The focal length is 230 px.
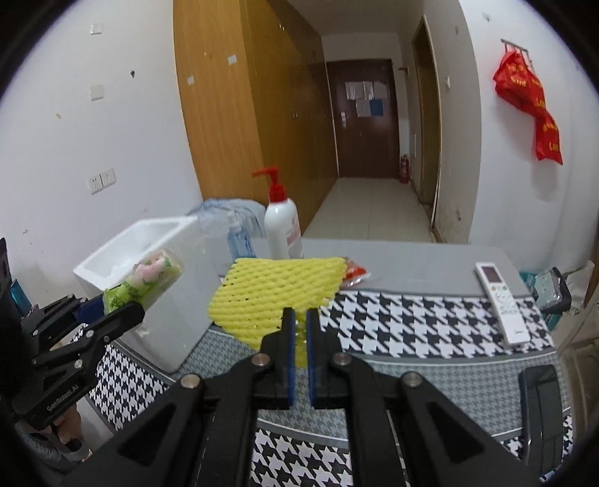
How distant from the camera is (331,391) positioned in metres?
0.068

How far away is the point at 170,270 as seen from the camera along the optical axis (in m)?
0.145

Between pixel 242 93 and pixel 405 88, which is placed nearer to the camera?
pixel 242 93

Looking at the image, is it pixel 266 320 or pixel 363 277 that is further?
pixel 363 277

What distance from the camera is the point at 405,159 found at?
3051 mm

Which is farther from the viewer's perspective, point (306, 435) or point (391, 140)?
point (391, 140)

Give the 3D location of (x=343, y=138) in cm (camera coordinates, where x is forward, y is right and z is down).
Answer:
(330.9, 70.7, -186.5)

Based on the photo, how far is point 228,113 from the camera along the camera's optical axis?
121.0cm

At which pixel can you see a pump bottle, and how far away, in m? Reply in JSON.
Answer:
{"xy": [282, 225], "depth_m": 0.338}

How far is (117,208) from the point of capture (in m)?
0.961

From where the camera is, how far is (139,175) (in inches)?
42.20

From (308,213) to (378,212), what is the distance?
2.614 feet

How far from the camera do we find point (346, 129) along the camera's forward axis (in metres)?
3.217

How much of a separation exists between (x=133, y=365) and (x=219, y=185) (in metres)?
1.482

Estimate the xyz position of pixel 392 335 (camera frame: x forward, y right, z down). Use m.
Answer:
(0.281, 0.126, 0.109)

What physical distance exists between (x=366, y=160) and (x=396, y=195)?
0.988 metres

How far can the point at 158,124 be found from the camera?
1.111 m

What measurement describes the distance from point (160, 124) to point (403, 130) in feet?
10.786

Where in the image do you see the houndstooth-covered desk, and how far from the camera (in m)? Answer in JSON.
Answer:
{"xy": [412, 322], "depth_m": 0.289}

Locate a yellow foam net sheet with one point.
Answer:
(276, 289)
